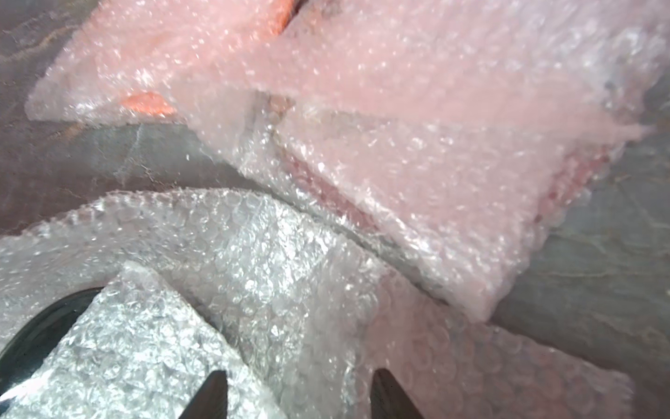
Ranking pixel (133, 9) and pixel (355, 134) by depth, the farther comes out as pixel (133, 9).
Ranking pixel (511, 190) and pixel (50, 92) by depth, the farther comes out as pixel (50, 92).
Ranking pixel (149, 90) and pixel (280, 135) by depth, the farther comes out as pixel (149, 90).
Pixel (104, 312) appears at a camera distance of 126 mm.
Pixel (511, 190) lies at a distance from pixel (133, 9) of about 229 mm.
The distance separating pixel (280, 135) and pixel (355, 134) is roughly 34 mm.
